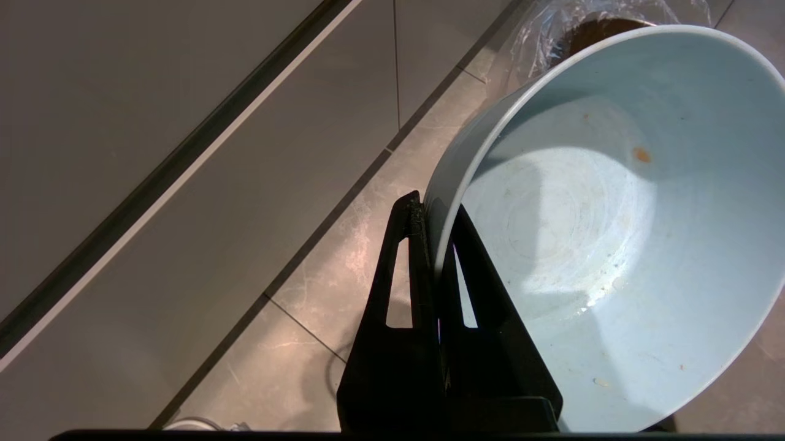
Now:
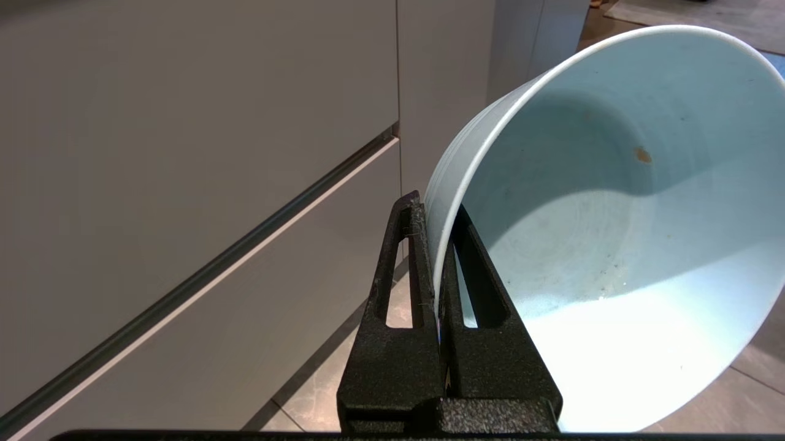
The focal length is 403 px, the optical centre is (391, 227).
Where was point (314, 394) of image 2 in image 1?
[304, 283]
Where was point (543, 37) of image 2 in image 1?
out of view
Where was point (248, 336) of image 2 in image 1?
[207, 266]
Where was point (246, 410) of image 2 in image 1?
[228, 321]
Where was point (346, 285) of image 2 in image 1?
[330, 176]
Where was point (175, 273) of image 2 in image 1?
[54, 244]
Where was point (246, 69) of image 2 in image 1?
out of view
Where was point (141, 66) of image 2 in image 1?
out of view
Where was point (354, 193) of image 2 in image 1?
[329, 64]
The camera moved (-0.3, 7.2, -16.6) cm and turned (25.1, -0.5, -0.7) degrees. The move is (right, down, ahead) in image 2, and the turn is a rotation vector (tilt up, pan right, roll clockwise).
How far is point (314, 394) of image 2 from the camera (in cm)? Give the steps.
Match in image 1: (304, 283)
Lens distortion: small
Corrected for the turn = (304, 283) rotated by (-25.1, 0.5, 0.7) degrees = (290, 487)
Parallax in y = 487 - 394 = 93 px
Pixels from centre = 487 - 227 = 260 px
Depth = (focal length · move down - pixels from centre · move ahead) / parallax = (403 · 7.2 - 260 · (-16.6)) / 93 = (2901.6 - (-4316)) / 93 = 7217.6 / 93 = 77.6 cm
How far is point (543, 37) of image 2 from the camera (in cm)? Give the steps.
Match in image 1: out of view, so can't triangulate
Depth ≈ 90.0 cm
